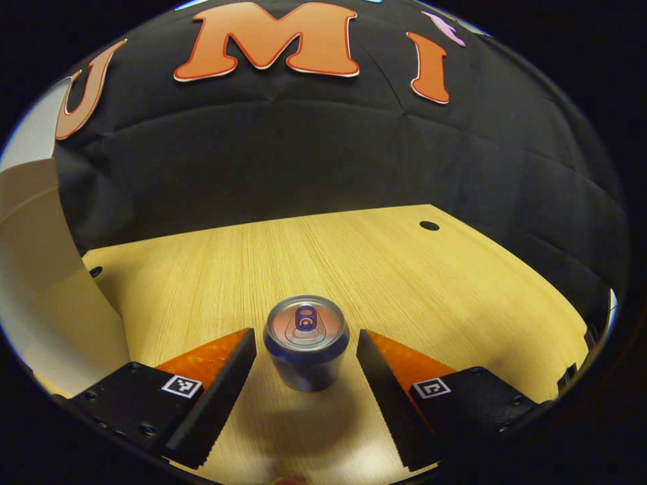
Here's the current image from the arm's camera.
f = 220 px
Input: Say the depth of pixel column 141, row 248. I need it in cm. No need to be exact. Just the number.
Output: 39
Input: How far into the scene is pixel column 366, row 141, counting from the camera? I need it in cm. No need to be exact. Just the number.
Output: 46
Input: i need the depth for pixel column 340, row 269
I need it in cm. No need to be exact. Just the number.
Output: 36
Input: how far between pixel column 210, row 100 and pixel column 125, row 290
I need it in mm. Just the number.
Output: 447
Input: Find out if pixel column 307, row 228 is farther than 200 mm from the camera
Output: yep
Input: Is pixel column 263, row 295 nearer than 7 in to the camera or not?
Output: nope
